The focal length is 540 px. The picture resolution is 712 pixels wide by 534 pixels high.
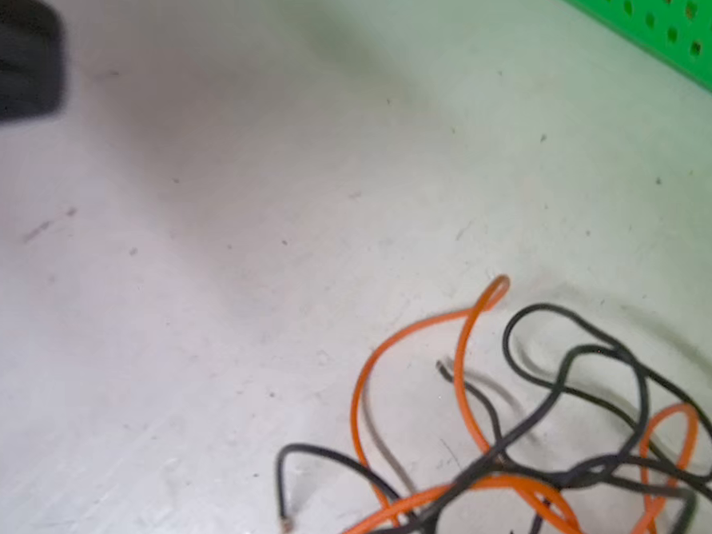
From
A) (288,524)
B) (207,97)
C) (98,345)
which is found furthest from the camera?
(207,97)

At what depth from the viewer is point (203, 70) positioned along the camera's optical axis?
0.202 metres

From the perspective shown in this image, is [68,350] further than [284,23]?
No

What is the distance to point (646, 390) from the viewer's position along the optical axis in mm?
123

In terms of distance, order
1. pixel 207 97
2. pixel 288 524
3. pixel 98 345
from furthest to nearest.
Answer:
pixel 207 97
pixel 98 345
pixel 288 524

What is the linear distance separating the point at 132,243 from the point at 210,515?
81 millimetres

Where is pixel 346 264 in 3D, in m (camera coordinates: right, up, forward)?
(-0.001, 0.000, 0.162)

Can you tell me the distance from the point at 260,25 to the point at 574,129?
11.0 cm

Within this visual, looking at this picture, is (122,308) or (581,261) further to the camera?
(122,308)

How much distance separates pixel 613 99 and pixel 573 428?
3.74 inches

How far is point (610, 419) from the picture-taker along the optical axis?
0.124 metres

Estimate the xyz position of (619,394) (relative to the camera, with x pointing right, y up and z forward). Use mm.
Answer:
(68, -31, 125)

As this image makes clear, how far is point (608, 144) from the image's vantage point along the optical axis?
0.500 feet

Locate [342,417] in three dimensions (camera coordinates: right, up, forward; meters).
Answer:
(-0.003, -0.038, 0.145)

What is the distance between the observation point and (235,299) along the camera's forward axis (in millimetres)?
167

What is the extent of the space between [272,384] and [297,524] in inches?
1.41

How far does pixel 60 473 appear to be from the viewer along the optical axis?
0.529 feet

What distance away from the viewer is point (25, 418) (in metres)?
0.171

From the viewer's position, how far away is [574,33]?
0.558 feet

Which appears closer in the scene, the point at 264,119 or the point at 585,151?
the point at 585,151

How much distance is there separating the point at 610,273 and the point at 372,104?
8.9 cm

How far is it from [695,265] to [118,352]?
0.536 feet

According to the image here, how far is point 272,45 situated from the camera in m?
0.199
